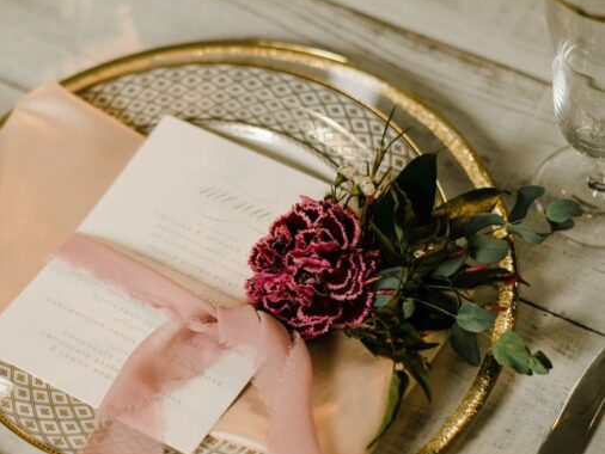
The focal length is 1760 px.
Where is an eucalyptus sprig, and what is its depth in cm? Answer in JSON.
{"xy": [442, 265], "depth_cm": 83.6}
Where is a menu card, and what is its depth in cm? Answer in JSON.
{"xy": [172, 235], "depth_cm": 91.2}
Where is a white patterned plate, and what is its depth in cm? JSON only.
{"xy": [240, 118], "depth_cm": 95.7}
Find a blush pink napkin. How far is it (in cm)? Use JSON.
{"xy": [53, 208], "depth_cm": 93.6}
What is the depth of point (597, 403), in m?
0.86
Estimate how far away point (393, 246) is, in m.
0.85
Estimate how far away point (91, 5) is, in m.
1.08
